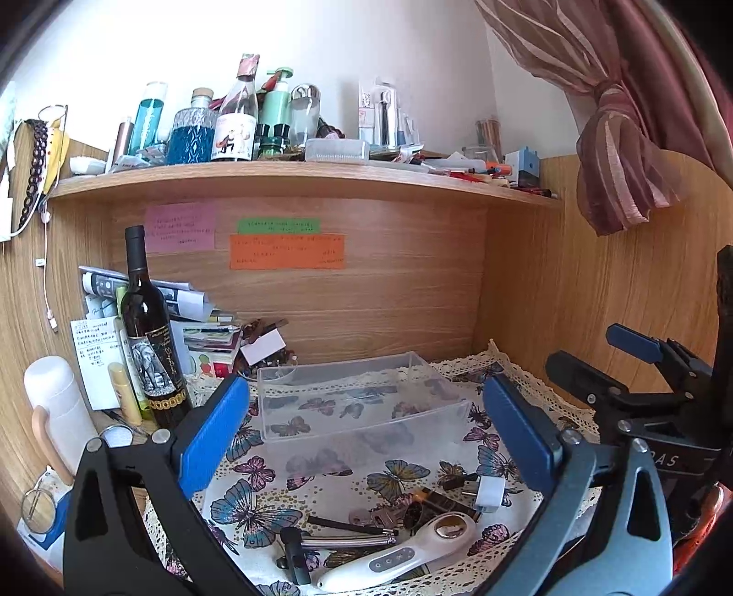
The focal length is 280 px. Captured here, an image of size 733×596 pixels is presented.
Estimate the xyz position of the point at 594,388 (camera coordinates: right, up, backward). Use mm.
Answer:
(111, -45, -98)

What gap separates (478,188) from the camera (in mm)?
317

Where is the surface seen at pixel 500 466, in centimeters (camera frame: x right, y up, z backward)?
(17.5, -22.3, -29.1)

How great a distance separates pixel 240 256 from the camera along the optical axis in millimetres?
463

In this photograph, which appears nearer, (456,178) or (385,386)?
(456,178)

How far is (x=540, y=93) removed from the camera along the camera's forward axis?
1.294 ft

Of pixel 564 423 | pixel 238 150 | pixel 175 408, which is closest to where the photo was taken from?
pixel 238 150

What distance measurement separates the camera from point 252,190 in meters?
0.365

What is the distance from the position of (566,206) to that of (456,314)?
1.117ft

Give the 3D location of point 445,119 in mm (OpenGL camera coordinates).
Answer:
(175, 391, -517)

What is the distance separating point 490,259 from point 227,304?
0.548 metres

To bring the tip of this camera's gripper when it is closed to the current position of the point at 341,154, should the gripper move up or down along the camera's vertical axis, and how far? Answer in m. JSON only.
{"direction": "up", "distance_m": 0.174}

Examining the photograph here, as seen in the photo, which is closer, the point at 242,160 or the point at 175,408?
the point at 242,160

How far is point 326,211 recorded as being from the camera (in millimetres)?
485

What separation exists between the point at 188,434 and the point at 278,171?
0.831ft

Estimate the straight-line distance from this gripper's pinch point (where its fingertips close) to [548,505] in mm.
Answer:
100

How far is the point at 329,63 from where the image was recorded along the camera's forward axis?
1.386ft

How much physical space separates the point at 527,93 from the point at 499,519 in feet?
2.509

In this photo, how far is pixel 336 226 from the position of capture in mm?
498

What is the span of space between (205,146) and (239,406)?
30.4 cm

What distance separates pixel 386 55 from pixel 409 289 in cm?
52.7

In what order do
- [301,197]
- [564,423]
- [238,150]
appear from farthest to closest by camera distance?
1. [301,197]
2. [564,423]
3. [238,150]

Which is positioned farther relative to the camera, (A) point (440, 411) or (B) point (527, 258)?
(B) point (527, 258)

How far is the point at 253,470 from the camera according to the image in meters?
0.271

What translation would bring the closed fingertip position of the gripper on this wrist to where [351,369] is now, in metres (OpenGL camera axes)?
(-0.026, -0.085, -0.319)

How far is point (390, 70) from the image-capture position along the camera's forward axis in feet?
1.498

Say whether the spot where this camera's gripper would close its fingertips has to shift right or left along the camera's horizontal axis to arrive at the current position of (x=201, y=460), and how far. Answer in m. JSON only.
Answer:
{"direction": "left", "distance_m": 0.051}
